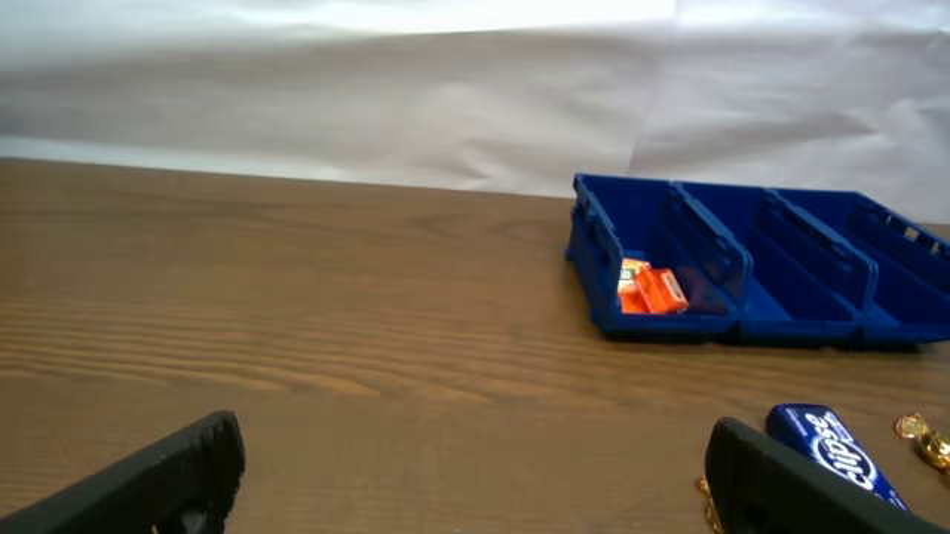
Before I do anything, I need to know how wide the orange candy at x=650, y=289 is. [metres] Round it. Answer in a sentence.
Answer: The breadth of the orange candy at x=650, y=289 is about 0.05 metres.
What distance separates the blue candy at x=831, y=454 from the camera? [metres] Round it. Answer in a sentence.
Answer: The z-distance from the camera to the blue candy at x=831, y=454 is 0.27 metres.
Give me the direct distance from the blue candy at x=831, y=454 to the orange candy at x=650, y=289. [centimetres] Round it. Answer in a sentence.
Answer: The vector from the blue candy at x=831, y=454 to the orange candy at x=650, y=289 has a length of 16 centimetres.
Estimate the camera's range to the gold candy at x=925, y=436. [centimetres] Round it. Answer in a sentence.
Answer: The gold candy at x=925, y=436 appears at a camera distance of 31 centimetres.
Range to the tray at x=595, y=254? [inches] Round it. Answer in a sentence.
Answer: Relative to the camera, the tray at x=595, y=254 sits at a depth of 16 inches.
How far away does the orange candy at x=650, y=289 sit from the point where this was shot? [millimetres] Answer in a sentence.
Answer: The orange candy at x=650, y=289 sits 392 millimetres from the camera.
